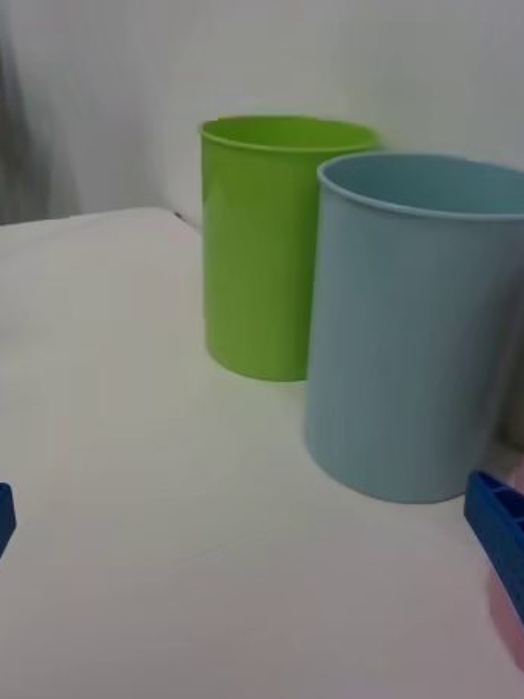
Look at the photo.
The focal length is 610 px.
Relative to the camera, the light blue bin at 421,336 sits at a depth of 38.8 cm.
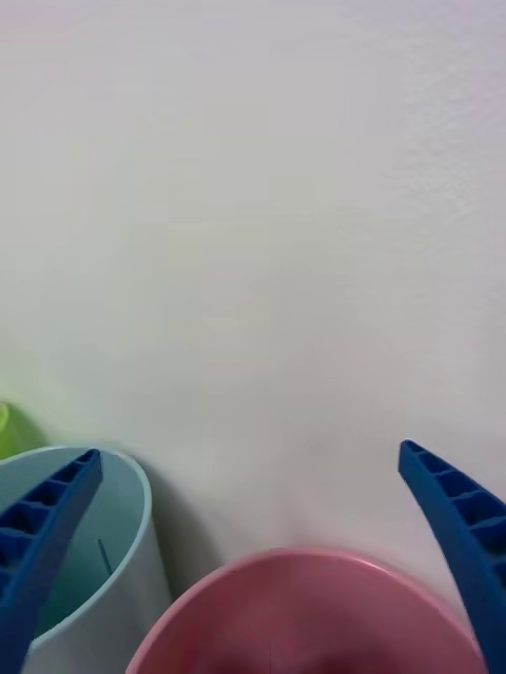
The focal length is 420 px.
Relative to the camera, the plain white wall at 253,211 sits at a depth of 19.1 cm.
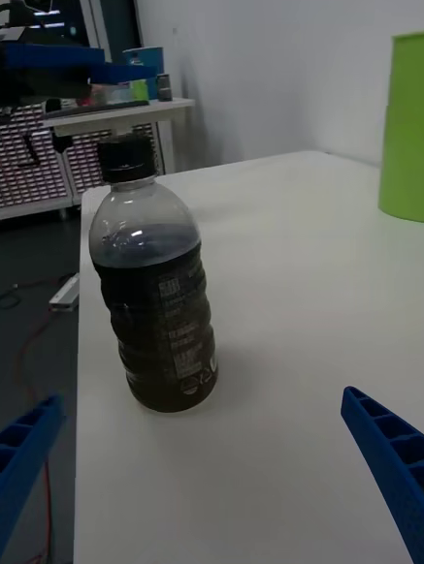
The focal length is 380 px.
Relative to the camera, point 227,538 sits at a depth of 19.0 cm.
